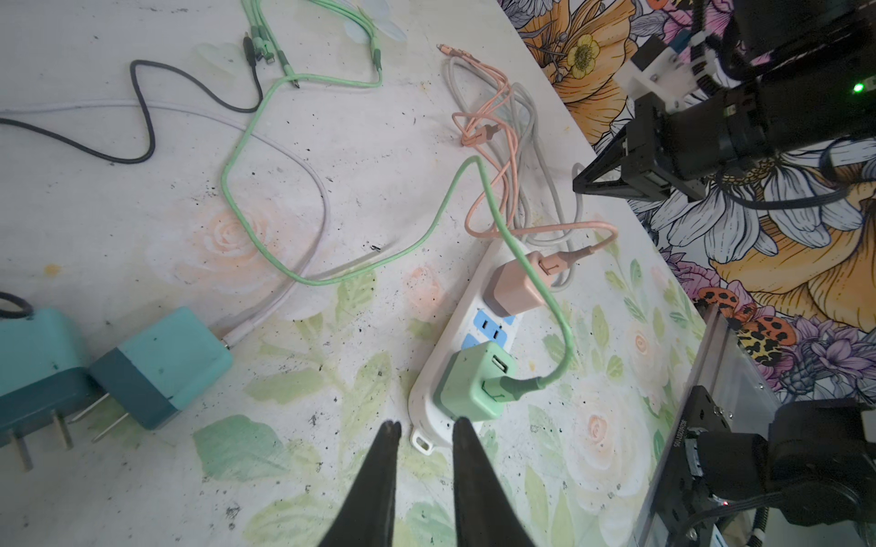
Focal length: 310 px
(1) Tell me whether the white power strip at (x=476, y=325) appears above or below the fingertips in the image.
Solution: above
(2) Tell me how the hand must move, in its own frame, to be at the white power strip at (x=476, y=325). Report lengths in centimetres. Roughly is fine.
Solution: right by 4 cm, then down by 7 cm, then forward by 14 cm
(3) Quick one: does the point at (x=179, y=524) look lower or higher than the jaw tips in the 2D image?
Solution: lower
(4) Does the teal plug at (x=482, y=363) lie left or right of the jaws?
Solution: right
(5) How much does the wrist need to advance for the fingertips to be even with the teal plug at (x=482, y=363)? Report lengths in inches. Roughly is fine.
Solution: 4 in
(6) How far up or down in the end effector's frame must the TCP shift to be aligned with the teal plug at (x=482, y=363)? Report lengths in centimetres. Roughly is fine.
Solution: down by 6 cm
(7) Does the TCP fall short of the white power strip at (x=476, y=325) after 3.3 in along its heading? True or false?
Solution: true
